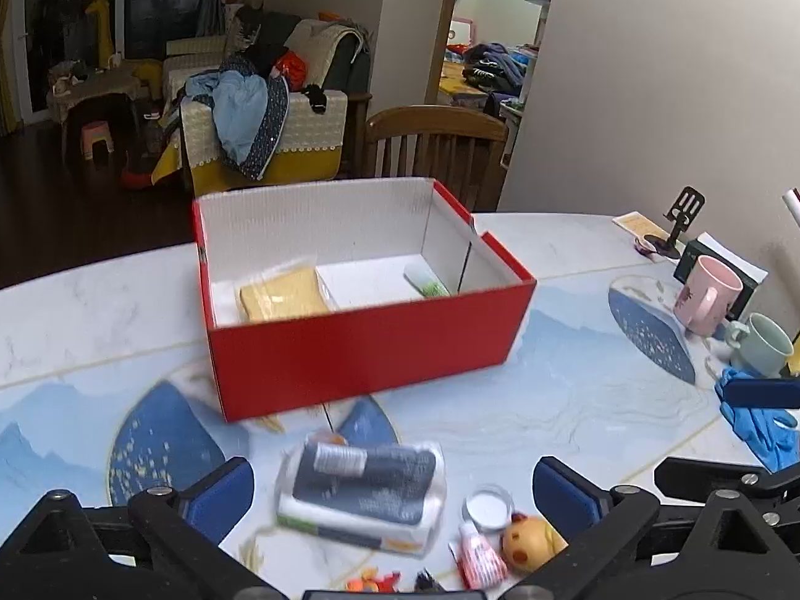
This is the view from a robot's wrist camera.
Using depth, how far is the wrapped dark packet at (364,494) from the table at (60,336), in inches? Approximately 14.6 inches.
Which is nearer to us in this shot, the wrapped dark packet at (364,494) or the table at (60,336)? That's the wrapped dark packet.
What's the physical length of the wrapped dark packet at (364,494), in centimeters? Approximately 11.8 centimeters.
